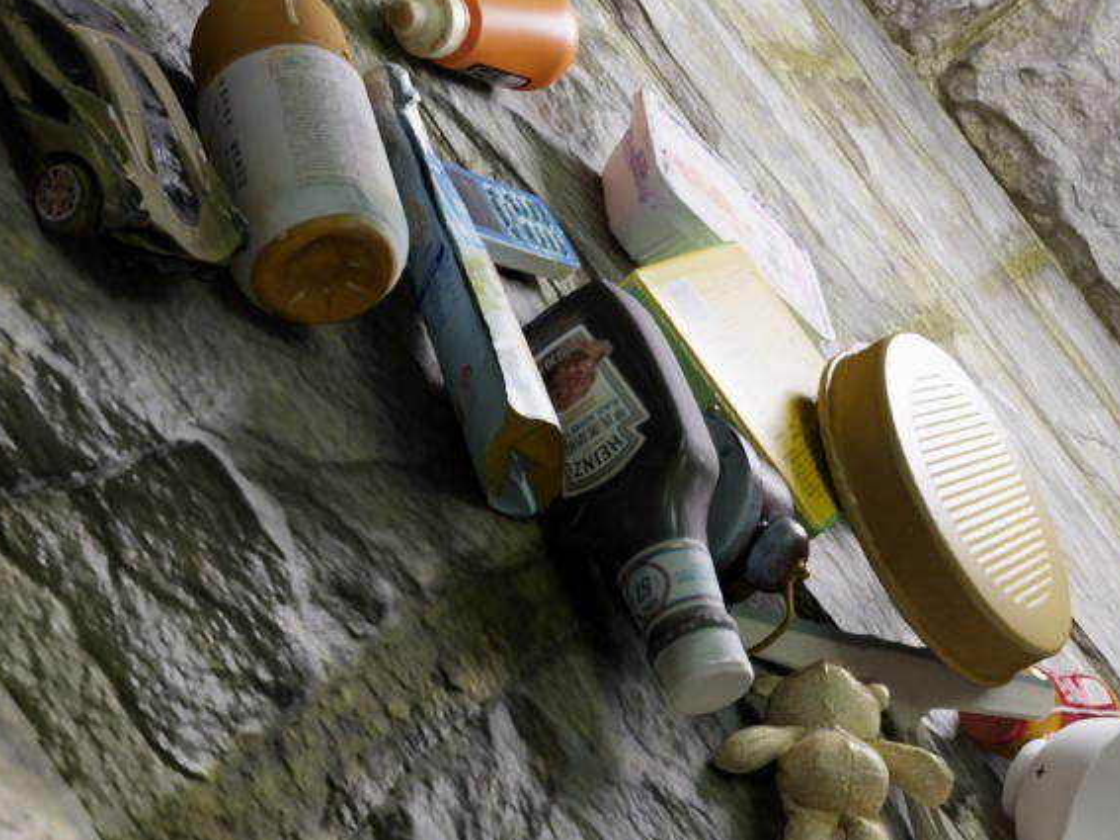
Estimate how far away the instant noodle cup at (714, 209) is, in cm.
114.9
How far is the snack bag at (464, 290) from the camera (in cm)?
76.4
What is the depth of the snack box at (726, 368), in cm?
96.0
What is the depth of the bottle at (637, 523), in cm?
76.7
